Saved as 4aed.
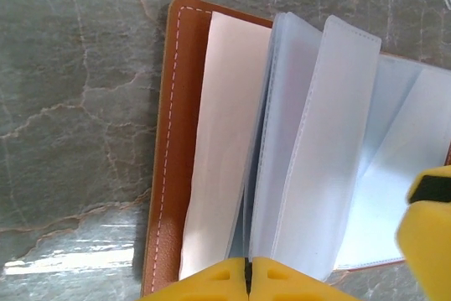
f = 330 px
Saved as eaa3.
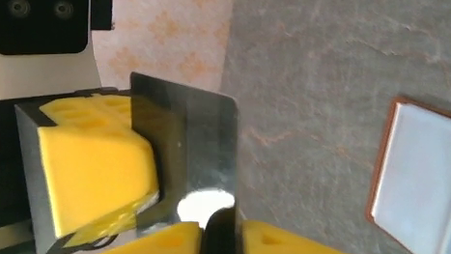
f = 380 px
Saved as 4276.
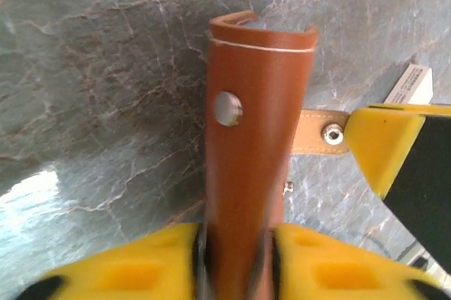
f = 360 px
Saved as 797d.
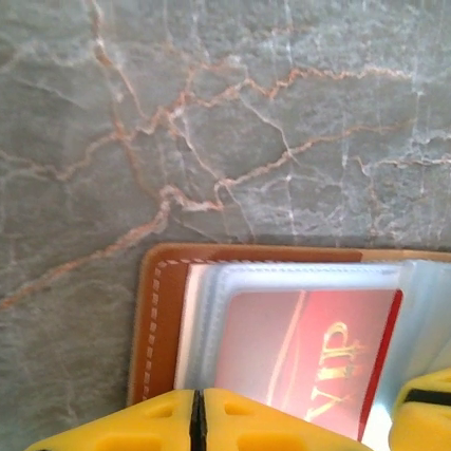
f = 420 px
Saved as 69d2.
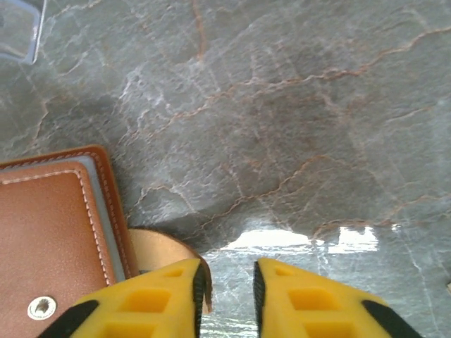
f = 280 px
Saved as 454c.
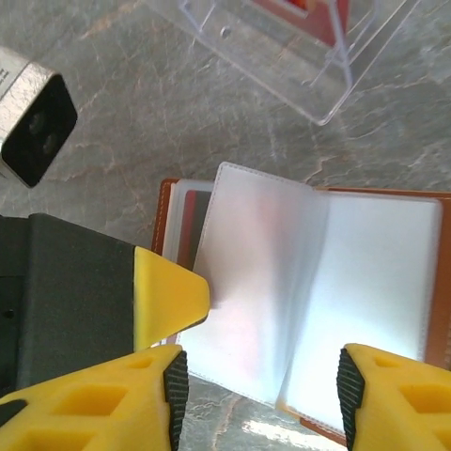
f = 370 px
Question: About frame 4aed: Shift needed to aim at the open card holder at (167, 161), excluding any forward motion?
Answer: Just 0.027 meters to the left and 0.023 meters up.

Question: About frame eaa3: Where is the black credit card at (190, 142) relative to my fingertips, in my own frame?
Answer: Go 0.008 meters to the left, 0.020 meters up and 0.012 meters forward.

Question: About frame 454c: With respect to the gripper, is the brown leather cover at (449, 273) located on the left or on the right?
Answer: Right!

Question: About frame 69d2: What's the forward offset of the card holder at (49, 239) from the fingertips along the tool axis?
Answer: Estimated 0.010 meters.

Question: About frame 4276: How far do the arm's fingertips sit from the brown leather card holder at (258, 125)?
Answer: Something like 0.037 meters.

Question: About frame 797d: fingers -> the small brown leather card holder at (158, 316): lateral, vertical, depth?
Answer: That's 0.008 meters to the left, 0.022 meters up and 0.003 meters forward.

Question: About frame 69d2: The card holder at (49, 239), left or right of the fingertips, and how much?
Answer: Roughly 0.066 meters to the left for the card holder at (49, 239).

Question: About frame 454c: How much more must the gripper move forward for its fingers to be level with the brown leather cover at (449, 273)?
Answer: That'd be 0.048 meters.

